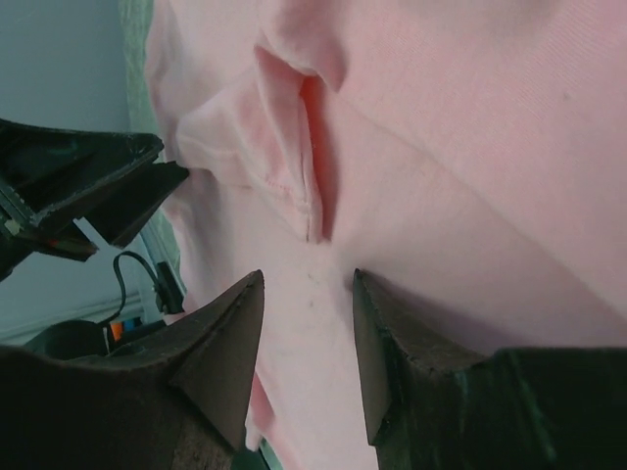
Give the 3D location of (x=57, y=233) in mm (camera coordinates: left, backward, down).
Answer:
(158, -228, 0)

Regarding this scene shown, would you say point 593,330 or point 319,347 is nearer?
point 593,330

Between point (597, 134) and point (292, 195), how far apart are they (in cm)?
10.8

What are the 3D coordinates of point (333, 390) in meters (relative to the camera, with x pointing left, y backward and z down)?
(-0.006, -0.186, 0.076)

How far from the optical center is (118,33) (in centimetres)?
43.7

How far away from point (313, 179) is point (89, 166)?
0.522 ft

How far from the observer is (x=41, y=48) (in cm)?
42.1

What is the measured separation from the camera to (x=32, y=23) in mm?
405

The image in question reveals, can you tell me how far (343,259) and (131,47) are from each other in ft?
1.203

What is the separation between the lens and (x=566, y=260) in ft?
0.270

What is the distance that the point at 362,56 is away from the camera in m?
0.117

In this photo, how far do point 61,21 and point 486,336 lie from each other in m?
0.518

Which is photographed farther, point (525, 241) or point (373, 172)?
point (373, 172)

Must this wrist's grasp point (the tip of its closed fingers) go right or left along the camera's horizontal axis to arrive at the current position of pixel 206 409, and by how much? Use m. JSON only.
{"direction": "left", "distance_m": 0.018}

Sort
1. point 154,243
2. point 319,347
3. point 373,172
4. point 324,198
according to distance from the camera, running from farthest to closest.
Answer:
point 154,243, point 319,347, point 324,198, point 373,172

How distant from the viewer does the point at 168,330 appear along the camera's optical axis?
0.294 feet

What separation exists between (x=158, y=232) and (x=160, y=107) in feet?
0.622

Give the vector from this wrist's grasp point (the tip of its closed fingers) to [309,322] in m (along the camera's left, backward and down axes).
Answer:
(0.001, -0.043, 0.026)

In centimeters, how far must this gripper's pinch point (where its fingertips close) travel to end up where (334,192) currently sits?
3.6

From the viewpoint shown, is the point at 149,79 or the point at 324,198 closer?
the point at 324,198

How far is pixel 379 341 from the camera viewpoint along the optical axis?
0.082 metres

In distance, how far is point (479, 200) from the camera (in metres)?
0.099

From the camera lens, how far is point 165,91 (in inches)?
11.88

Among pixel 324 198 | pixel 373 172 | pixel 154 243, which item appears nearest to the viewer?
pixel 373 172

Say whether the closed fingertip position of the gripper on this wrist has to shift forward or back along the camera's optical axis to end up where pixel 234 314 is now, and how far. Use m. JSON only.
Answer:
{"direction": "back", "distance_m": 0.048}

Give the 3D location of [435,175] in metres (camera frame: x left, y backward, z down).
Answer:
(-0.032, -0.109, -0.016)

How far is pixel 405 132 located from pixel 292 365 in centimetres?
15.6
